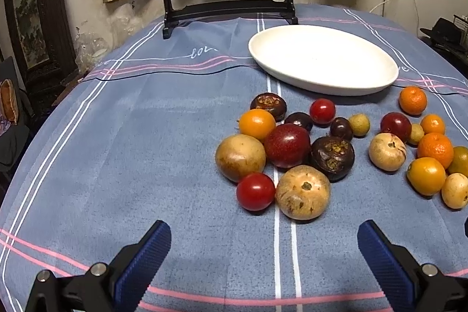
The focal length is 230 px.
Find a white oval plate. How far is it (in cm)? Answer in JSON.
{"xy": [315, 58], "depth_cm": 37.2}
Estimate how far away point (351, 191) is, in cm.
19.9
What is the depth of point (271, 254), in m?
0.157
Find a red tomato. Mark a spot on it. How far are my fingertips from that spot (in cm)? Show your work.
Where the fingertips would meet: at (262, 215), depth ≈ 13.1 cm
Red tomato: at (256, 189), depth ≈ 17.0 cm
Forward = object depth − fingertip depth = 17.0 − 13.1 = 3.9 cm
Right of the fingertips ≈ -0.5 cm
Down from the fingertips ≈ -1.0 cm
Distance = √(forward² + right² + down²) = √(3.9² + (-0.5)² + (-1.0)²) = 4.1 cm
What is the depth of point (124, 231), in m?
0.165
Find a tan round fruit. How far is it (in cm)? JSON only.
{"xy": [386, 149], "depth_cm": 20.1}
